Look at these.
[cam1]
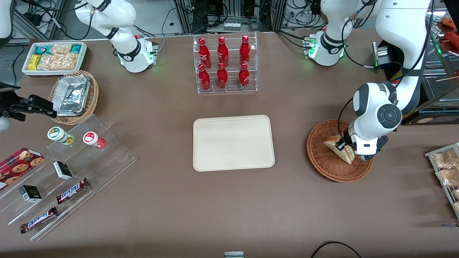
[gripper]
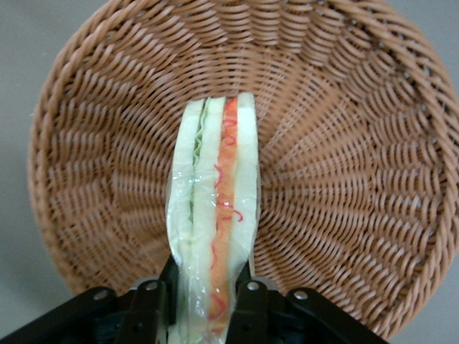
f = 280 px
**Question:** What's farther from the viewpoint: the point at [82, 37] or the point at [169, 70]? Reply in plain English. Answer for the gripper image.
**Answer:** Of the pair the point at [82, 37] and the point at [169, 70], the one farther out is the point at [169, 70].

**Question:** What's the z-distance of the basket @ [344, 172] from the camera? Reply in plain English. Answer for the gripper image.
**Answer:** From where the picture was taken, the basket @ [344, 172] is about 21.1 centimeters away.

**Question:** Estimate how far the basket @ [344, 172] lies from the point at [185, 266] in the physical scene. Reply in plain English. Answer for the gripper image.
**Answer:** The segment joining the point at [185, 266] and the basket @ [344, 172] has a length of 14.1 centimeters.

